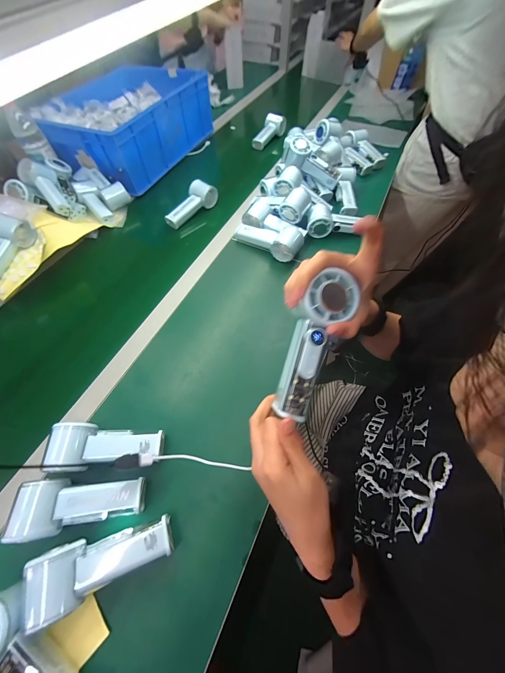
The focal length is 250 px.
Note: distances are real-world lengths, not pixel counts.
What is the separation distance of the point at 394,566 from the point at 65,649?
0.358 meters

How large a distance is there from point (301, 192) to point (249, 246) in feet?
0.546

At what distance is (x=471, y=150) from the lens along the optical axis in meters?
0.632

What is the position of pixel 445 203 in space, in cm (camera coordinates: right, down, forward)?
(57.4, -40.4, 75.2)

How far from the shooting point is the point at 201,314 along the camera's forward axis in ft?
1.688

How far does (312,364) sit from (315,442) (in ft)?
1.194

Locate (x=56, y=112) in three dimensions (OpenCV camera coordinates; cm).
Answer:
(-56.2, -64.4, 64.4)

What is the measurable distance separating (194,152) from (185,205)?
14.92 inches

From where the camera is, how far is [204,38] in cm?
96.3

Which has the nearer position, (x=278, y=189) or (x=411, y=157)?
(x=278, y=189)

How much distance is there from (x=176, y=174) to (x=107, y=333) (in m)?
0.629

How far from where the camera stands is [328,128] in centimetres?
68.4

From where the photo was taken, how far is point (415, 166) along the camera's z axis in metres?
0.697

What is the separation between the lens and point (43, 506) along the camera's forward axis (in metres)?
0.308

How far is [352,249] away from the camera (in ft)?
2.046

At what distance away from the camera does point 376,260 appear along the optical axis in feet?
0.774

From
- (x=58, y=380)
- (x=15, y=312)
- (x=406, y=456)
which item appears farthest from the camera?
(x=58, y=380)

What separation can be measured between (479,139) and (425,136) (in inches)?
4.67

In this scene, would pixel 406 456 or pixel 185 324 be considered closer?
pixel 406 456

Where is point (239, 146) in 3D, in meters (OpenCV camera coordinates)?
(-0.053, -0.743, 0.919)

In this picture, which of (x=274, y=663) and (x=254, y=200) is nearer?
(x=254, y=200)

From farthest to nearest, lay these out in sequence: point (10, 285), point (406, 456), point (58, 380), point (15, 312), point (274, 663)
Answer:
point (274, 663)
point (58, 380)
point (15, 312)
point (10, 285)
point (406, 456)

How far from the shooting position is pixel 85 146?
605 mm
